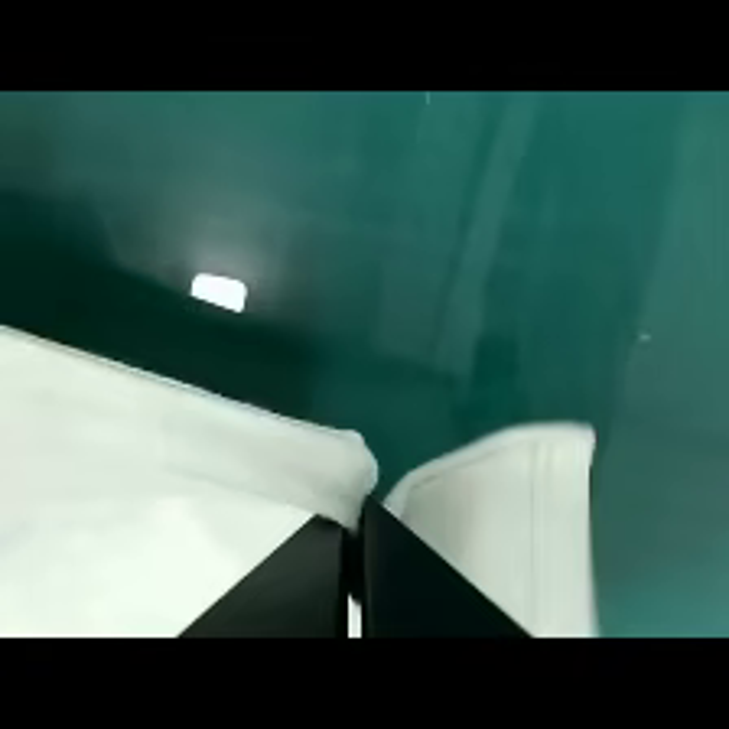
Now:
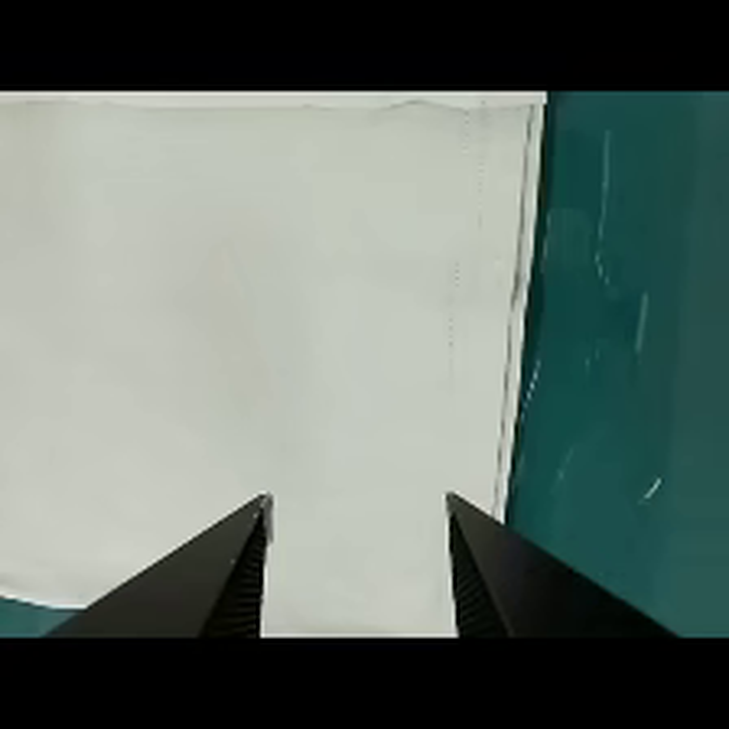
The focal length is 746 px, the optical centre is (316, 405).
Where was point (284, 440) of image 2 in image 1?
out of view
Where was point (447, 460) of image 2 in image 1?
out of view
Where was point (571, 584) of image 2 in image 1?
on the gripper
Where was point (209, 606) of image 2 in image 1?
on the gripper
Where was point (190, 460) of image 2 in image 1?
out of view
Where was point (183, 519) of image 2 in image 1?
out of view
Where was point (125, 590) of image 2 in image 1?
on the gripper
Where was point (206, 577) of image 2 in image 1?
on the gripper
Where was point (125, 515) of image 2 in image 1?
out of view
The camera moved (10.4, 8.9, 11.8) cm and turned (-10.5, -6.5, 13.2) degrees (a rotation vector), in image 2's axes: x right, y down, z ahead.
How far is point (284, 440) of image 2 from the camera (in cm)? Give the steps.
In image 1: out of view, so can't triangulate
Depth ~ 32.2 cm
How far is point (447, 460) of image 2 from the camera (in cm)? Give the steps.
In image 1: out of view, so can't triangulate
Depth ~ 30.5 cm
